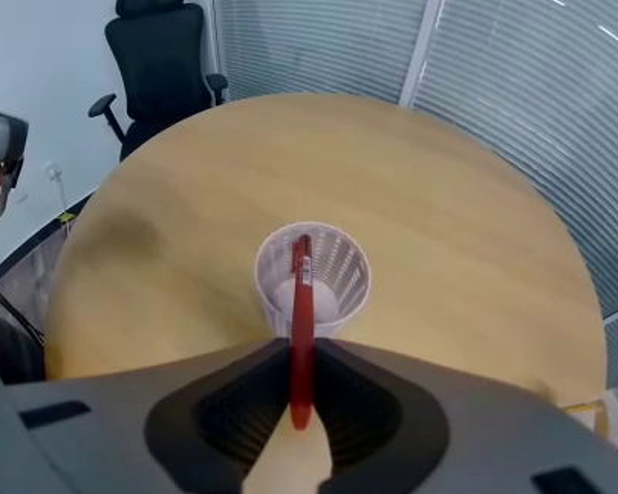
the white slotted cup at <335, 273> depth from viewpoint:
0.222m
point-to-point distance the spot at pixel <225, 262>–the white slotted cup at <335, 273>:
0.134m
front-most of the spot at pixel <348, 37>, the spot at pixel <444, 213>:
The spot at pixel <444, 213>
